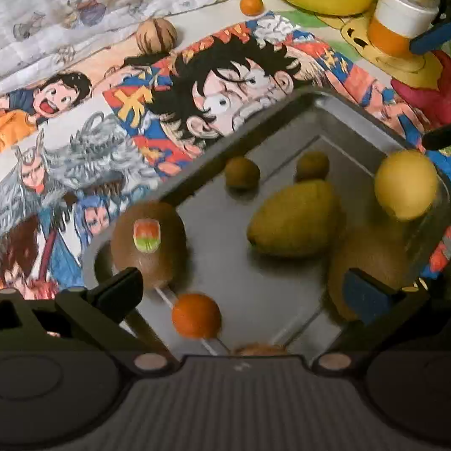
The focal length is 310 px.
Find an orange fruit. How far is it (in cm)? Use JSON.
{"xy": [196, 316], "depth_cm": 19.5}
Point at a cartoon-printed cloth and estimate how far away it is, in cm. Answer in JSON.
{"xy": [31, 174], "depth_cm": 27.0}
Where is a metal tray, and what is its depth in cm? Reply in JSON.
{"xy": [266, 299], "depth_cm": 22.5}
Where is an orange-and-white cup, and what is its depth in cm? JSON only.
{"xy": [405, 10], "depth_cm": 30.2}
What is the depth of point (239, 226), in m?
0.254
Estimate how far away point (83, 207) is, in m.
0.255
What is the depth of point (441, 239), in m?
0.231
